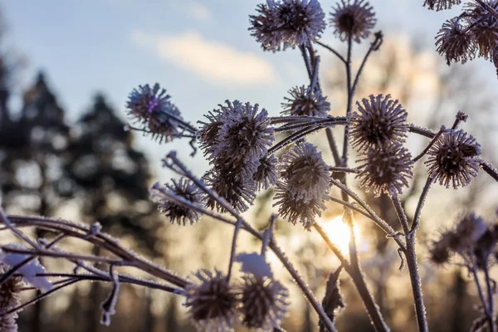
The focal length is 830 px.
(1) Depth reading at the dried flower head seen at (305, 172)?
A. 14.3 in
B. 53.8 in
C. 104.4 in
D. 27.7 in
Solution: A
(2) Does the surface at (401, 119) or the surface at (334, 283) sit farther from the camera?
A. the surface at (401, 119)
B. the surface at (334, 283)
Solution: B
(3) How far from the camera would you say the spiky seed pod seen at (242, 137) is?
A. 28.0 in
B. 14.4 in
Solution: B
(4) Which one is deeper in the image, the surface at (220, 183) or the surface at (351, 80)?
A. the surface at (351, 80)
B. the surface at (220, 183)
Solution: A
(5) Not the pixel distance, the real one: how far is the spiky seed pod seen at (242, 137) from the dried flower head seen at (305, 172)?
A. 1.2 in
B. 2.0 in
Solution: A
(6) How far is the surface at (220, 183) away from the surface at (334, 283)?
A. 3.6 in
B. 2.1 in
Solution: A
